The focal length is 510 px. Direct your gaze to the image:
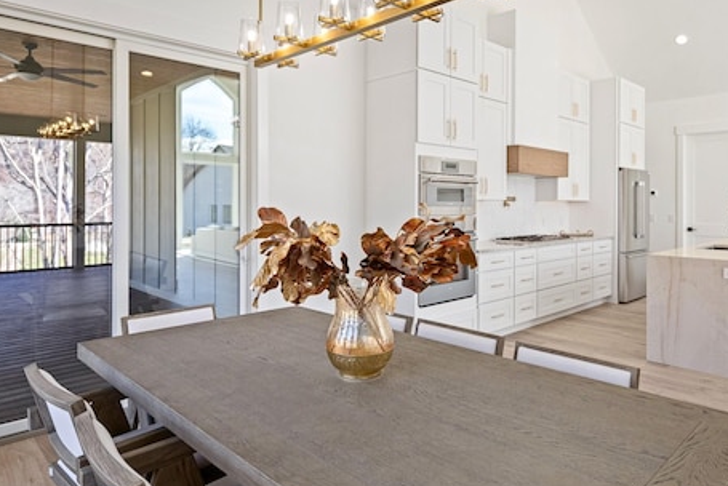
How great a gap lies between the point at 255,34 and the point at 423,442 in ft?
6.56

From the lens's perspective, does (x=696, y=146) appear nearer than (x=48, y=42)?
No

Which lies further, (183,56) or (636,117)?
(636,117)

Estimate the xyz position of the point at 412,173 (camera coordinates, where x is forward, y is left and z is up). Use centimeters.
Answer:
(393, -38, 55)

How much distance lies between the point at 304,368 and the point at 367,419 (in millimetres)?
451

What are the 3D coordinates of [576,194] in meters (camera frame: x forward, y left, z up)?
(6.02, -2.61, 0.60)

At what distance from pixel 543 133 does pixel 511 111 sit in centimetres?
61

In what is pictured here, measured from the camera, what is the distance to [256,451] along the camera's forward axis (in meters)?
1.17

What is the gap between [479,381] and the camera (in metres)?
1.57

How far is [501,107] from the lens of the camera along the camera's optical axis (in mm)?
4774

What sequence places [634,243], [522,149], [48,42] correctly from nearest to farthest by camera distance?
1. [48,42]
2. [522,149]
3. [634,243]

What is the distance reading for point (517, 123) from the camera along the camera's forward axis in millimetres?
4886

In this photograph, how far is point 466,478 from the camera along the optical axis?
1.03m

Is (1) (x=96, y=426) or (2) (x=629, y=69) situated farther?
(2) (x=629, y=69)

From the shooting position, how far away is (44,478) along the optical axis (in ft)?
8.46

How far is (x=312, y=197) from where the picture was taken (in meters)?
4.06

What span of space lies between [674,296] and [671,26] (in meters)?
4.22

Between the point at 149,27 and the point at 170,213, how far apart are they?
3.86 feet

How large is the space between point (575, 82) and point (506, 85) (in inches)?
64.1

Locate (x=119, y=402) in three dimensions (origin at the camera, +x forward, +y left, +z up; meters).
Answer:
(1.99, 0.89, -0.58)

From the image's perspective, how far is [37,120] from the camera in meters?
2.99

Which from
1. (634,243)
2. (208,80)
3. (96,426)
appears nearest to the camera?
(96,426)

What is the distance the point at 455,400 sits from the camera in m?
1.43
